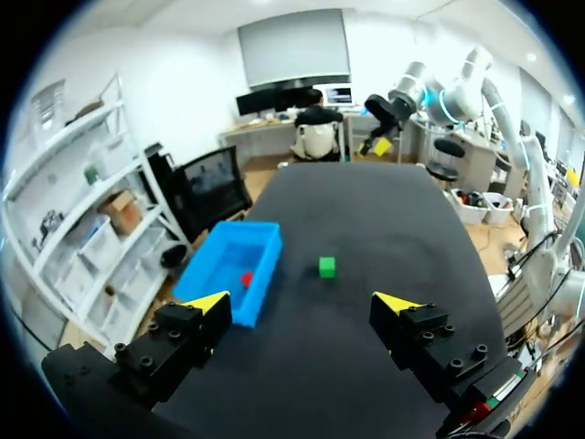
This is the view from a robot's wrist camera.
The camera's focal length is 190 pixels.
Of point 171,267 and the box at 227,272, which has the smaller depth? Reply in plain English.
Comparing how far point 171,267 and the box at 227,272 are from the camera, the nearer is the box at 227,272.
Of point 168,234 and the red cube at 246,277, which has the smaller depth? Reply in plain English.
Comparing how far point 168,234 and the red cube at 246,277 are from the camera, the nearer is the red cube at 246,277.
Of point 212,167 and point 455,310, which has the smaller depth? Reply in plain English.
Comparing how far point 212,167 and point 455,310 are from the camera, the nearer is point 455,310.
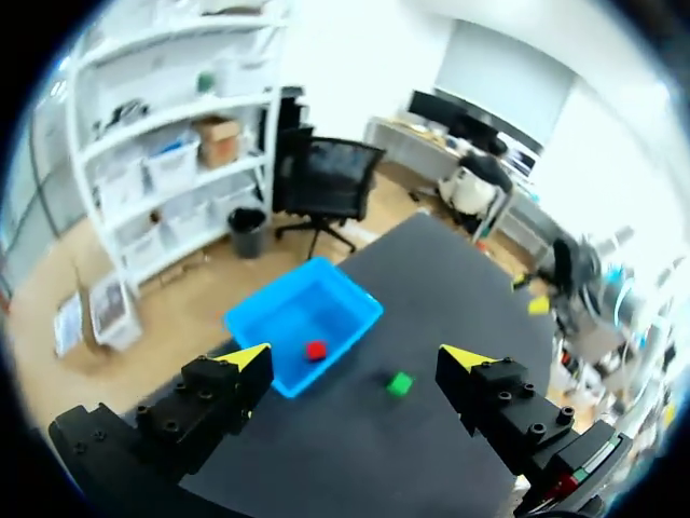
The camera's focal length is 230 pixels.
Of the red cube at 315,350 and point 197,329, which has the smaller depth? Reply in plain English.
Comparing how far the red cube at 315,350 and point 197,329 are from the camera, the nearer is the red cube at 315,350.
Of point 207,280 and point 209,128, which has the smaller depth? Reply in plain English.
Comparing how far point 207,280 and point 209,128 are from the camera, the nearer is point 209,128.
Of point 463,362 and point 429,162, which has the smaller depth? Reply in plain English.
Comparing how far point 463,362 and point 429,162 are from the camera, the nearer is point 463,362.
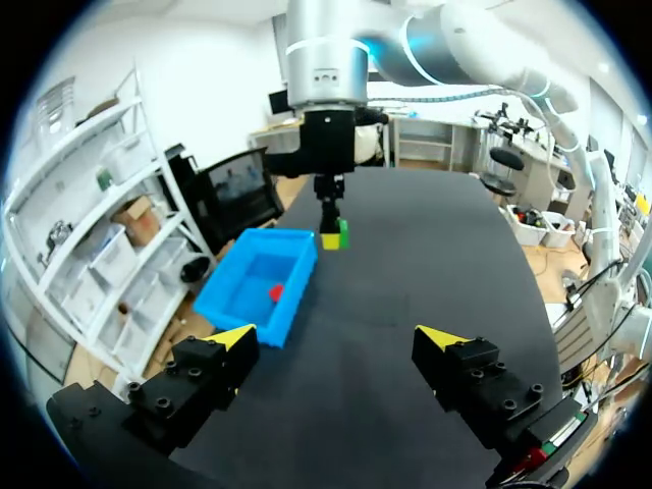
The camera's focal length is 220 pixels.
Of point 380,204 and the blue box at 226,307, which has the smaller depth? Reply in plain English.
Comparing how far point 380,204 and the blue box at 226,307 are from the camera, the nearer is the blue box at 226,307.
Of point 278,171 and point 404,359, which has the smaller depth? Reply in plain English.
Comparing how far point 278,171 and point 404,359 are from the camera, the nearer is point 278,171.
Of point 207,97 and point 372,329, which has the smaller depth? Reply in plain English.
Comparing how far point 207,97 and point 372,329 are from the camera, the nearer is point 372,329.
